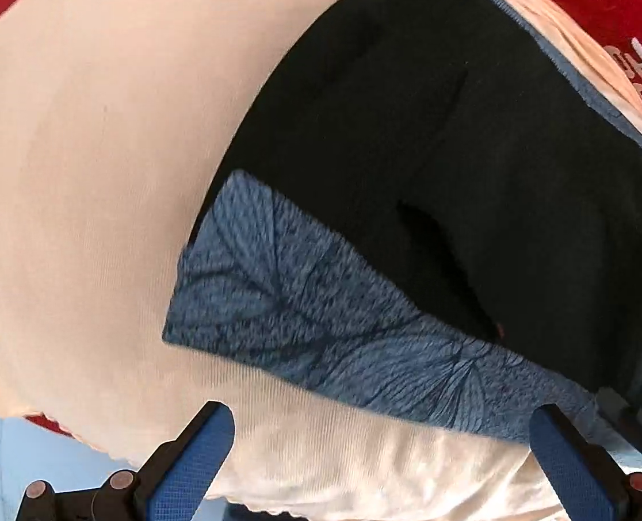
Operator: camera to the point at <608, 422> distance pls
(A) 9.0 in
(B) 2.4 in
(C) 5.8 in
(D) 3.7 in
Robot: C
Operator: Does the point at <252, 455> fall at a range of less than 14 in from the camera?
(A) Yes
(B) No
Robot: A
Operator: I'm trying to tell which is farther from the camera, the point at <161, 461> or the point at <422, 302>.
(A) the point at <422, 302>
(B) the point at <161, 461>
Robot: A
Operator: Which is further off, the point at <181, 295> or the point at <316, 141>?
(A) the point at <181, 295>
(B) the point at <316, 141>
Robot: B
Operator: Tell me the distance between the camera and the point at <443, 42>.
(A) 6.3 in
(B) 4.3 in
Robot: A
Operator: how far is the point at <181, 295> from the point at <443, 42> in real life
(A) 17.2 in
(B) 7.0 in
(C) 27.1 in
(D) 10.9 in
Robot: B
